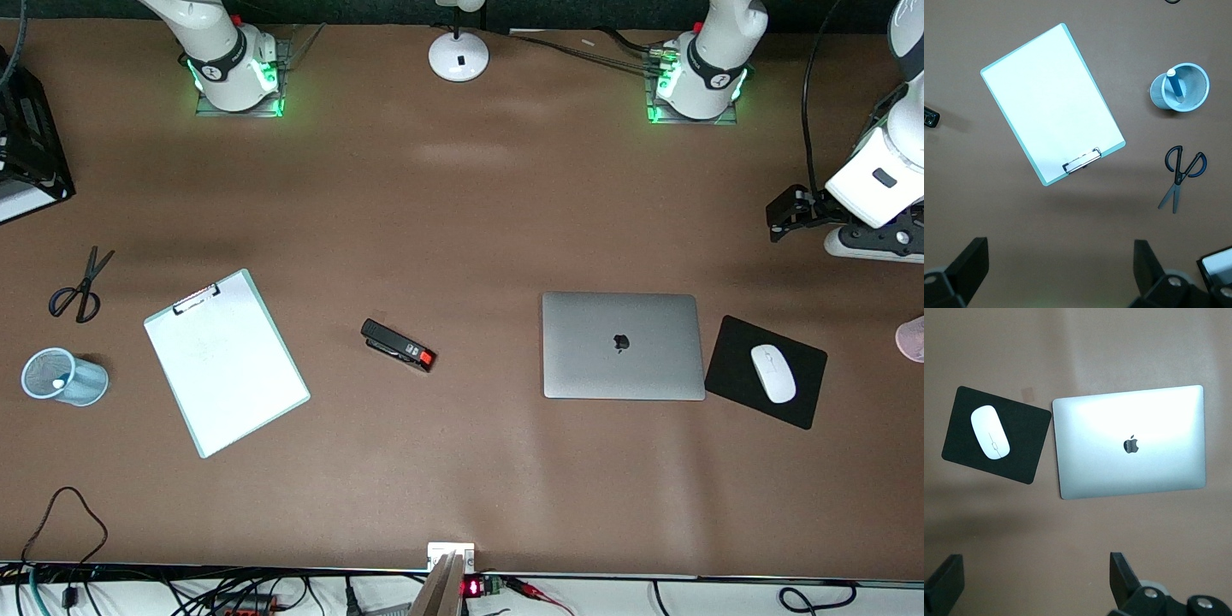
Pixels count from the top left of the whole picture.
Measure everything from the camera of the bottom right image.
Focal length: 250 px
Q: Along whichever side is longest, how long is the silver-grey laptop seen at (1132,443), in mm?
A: 301 millimetres
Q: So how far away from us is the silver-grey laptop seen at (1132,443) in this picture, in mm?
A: 511 millimetres
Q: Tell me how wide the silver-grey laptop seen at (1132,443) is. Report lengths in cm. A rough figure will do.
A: 21 centimetres
